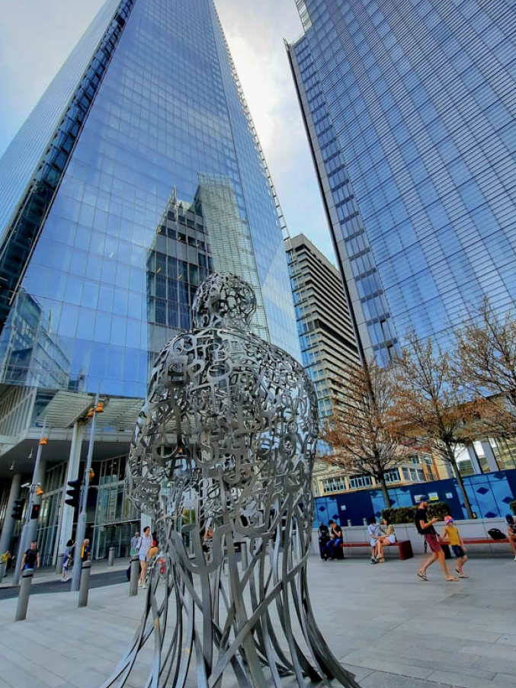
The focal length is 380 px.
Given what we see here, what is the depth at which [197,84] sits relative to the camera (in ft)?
150

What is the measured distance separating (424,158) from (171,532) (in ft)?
123

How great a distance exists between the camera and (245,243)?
42802mm

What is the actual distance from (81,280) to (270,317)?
2113cm

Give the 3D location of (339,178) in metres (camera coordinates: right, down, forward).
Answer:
(9.52, -19.28, 42.99)

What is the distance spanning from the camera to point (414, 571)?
1019cm

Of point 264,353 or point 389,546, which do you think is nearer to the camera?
point 264,353

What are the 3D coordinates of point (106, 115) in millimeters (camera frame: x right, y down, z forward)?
(-12816, -19437, 31924)

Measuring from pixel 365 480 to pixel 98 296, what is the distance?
146ft

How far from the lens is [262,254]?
152 feet

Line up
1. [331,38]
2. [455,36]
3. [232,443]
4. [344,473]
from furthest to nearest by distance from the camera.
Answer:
1. [331,38]
2. [455,36]
3. [344,473]
4. [232,443]

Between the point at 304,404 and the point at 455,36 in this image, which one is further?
the point at 455,36

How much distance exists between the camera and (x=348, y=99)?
41802 mm

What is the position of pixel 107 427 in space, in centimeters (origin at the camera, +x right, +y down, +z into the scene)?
(-957, 529, 2554)

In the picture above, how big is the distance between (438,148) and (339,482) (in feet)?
147

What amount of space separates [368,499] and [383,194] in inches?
1126

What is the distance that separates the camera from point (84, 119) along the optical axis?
3213 cm

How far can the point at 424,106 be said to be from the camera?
3333 centimetres

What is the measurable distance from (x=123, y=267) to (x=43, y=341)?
788cm

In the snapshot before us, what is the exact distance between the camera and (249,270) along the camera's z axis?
41223 millimetres

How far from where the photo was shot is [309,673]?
413 cm

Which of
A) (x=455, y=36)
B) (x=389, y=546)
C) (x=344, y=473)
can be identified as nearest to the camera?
(x=389, y=546)

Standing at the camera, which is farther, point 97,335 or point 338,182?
point 338,182
